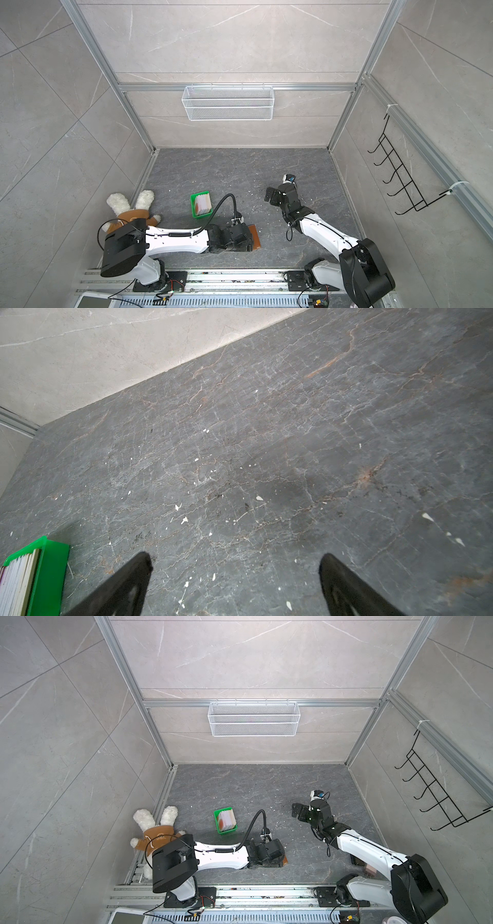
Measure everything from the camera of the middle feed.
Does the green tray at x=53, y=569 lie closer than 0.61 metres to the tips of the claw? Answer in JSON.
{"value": true}
